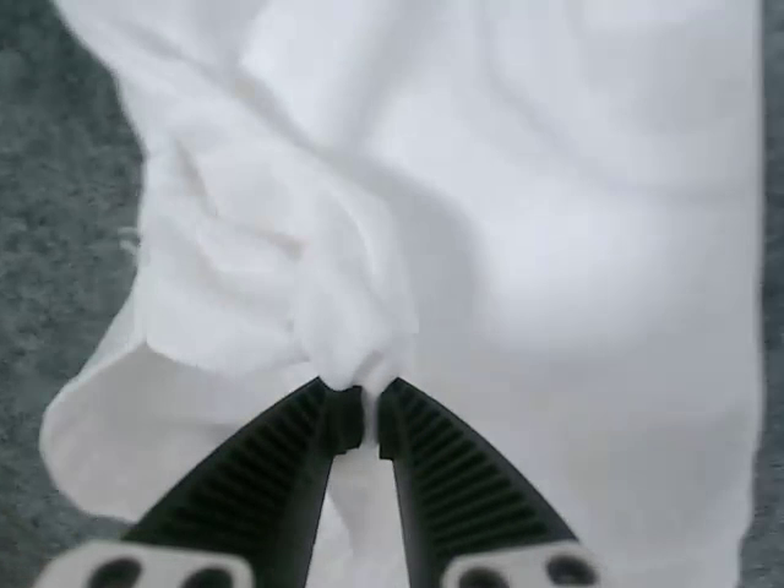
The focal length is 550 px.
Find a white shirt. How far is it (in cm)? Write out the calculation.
Position in the image: (551, 184)
Opposite edges: (130, 294), (757, 294)
Size in the image = 757 - 130 = 627 px
True size ≈ 16.2 cm
Depth = focal length × true size / size in the image = 550 × 16.2 / 627 = 14.2 cm
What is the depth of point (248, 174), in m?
0.132
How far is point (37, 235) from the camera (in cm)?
15.2
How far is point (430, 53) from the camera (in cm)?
12.1
